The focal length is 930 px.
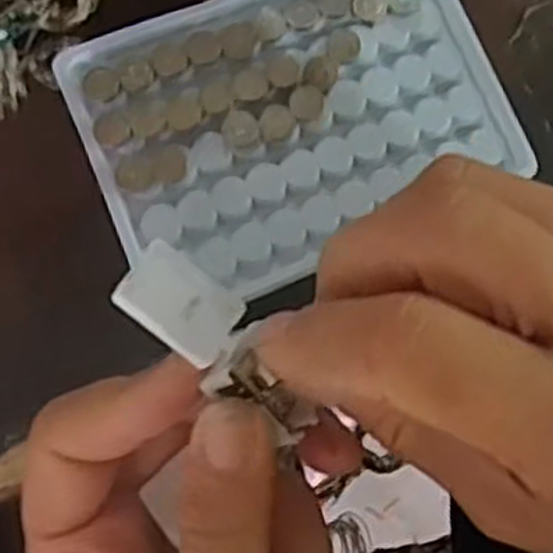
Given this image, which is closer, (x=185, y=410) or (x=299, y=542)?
(x=185, y=410)

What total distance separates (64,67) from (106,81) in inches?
0.59

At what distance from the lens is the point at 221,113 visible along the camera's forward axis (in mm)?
292

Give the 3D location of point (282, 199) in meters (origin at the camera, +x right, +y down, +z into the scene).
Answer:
(0.002, -0.024, 0.293)

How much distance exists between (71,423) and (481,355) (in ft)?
0.33

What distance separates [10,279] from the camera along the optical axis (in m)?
0.31

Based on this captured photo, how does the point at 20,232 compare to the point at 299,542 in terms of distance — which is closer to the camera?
the point at 299,542

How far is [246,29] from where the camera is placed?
11.60 inches

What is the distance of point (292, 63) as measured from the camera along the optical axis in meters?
0.29

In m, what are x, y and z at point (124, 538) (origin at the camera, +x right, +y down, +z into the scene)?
(-0.037, 0.064, 0.237)

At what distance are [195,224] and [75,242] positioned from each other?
0.05m

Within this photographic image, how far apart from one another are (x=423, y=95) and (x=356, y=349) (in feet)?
0.47

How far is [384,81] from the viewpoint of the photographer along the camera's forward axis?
11.66 inches

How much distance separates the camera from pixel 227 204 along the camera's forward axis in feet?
0.95

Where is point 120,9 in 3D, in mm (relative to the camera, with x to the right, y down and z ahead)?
(-54, -93, 317)

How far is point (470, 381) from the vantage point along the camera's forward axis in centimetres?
17.3

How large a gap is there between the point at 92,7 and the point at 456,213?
0.18m

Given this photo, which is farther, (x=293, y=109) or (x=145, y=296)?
(x=293, y=109)

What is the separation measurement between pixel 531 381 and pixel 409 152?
13.7 centimetres

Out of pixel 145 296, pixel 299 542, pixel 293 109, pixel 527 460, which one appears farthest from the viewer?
pixel 293 109

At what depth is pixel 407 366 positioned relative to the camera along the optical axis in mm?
175

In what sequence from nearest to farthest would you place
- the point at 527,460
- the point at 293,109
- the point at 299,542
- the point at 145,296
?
the point at 527,460 < the point at 145,296 < the point at 299,542 < the point at 293,109

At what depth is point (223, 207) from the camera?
0.954 ft
